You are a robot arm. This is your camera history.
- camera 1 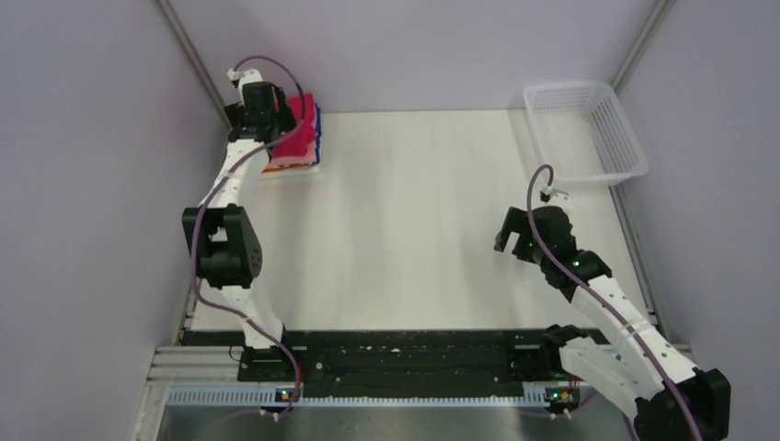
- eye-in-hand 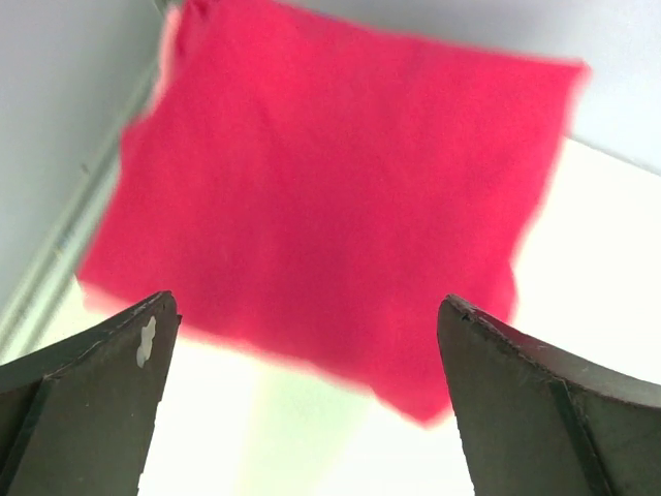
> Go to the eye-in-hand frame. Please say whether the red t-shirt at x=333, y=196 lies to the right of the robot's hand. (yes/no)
yes
